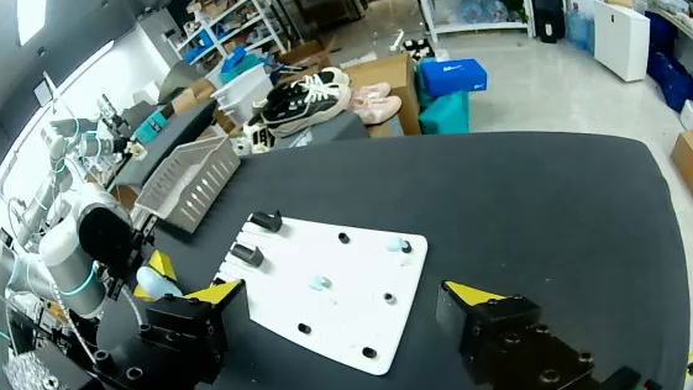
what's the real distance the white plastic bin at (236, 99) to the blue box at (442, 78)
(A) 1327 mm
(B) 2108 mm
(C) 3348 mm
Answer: (A) 1327 mm
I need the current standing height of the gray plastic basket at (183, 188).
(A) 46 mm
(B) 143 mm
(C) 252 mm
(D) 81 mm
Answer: (D) 81 mm
